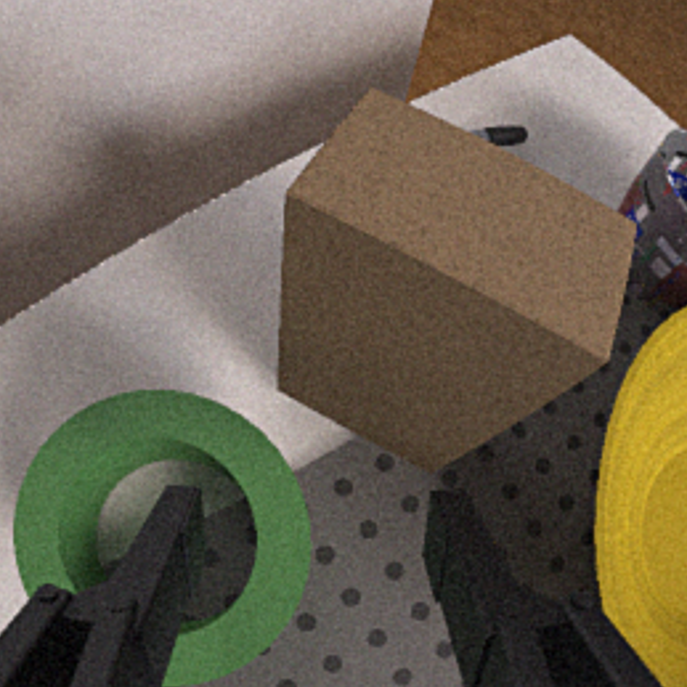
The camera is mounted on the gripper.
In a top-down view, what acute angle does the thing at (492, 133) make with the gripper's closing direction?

15°

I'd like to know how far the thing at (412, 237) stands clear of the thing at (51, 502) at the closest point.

0.028 meters

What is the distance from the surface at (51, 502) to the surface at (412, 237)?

0.164 meters

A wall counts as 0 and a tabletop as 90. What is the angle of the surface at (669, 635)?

54°

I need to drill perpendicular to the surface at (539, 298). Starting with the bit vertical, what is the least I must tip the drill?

0°

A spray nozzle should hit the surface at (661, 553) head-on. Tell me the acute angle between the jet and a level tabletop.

90°

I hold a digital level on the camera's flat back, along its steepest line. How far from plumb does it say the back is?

66°

